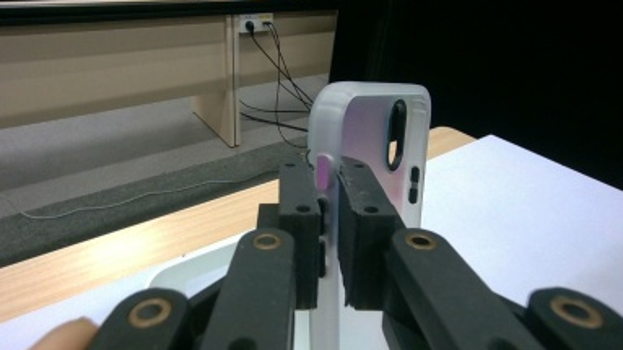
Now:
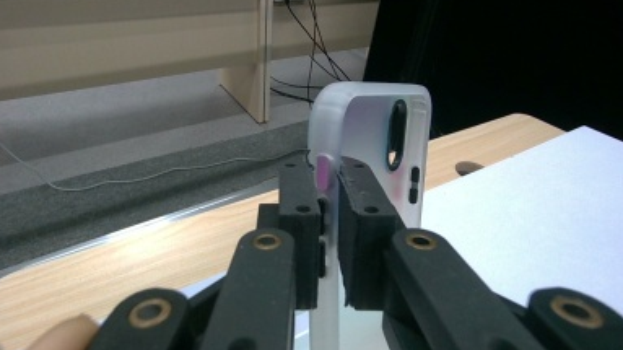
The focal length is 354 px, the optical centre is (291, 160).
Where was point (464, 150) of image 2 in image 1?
hidden
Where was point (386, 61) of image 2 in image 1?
hidden
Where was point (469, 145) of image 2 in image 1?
hidden
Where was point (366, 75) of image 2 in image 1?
hidden
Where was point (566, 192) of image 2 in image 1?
hidden
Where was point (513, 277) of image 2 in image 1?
hidden
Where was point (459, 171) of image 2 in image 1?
hidden
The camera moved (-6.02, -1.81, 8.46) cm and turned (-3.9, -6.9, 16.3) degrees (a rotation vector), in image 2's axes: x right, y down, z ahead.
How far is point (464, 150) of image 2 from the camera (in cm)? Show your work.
In image 1: hidden, so can't triangulate
Depth by eye ≈ 42.7 cm
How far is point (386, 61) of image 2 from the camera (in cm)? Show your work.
In image 1: hidden, so can't triangulate
Depth by eye ≈ 143.9 cm
